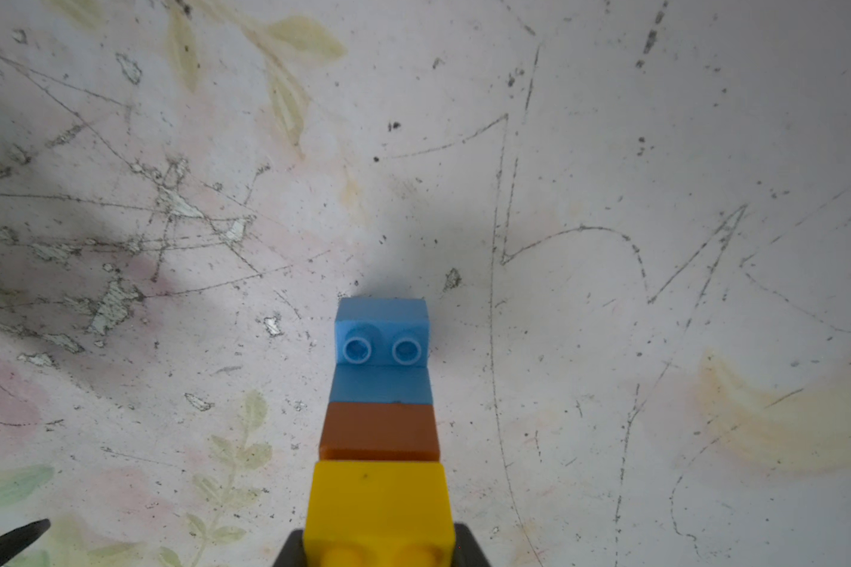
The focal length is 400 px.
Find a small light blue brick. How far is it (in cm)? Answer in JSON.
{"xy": [379, 326], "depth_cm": 13.2}
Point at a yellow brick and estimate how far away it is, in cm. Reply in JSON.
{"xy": [379, 520], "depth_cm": 8.7}
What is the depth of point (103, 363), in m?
0.209
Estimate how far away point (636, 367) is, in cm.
20.0
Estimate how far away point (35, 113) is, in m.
0.163
